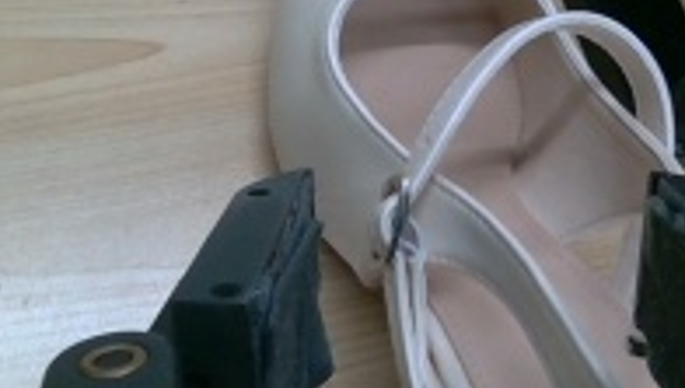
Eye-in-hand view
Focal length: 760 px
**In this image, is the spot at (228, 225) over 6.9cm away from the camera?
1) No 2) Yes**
2

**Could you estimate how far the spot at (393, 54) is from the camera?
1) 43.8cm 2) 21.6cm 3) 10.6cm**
2

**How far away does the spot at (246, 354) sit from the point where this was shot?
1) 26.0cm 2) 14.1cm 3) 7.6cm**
3

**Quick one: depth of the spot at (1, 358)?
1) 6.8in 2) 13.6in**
1

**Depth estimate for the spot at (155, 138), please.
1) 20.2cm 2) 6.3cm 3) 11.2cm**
1

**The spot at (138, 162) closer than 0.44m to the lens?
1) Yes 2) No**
1

